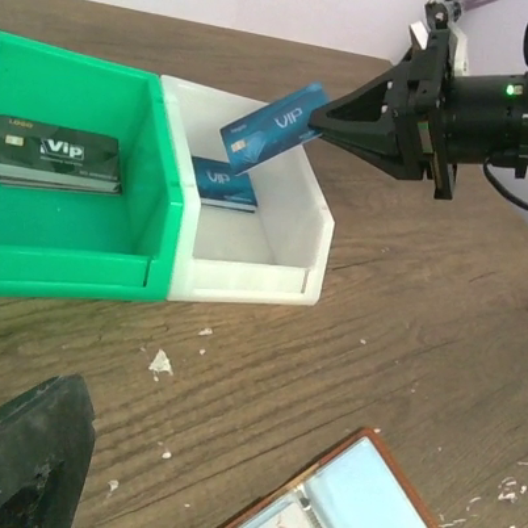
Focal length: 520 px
The approach-axis offset between the TCP and the blue card near (276, 125) is 30cm.
The fingertips would draw level with the dark card near (53, 151) after a forward move of 30cm.
Aligning the TCP with the blue card near (276, 125) requires a shift to the left.
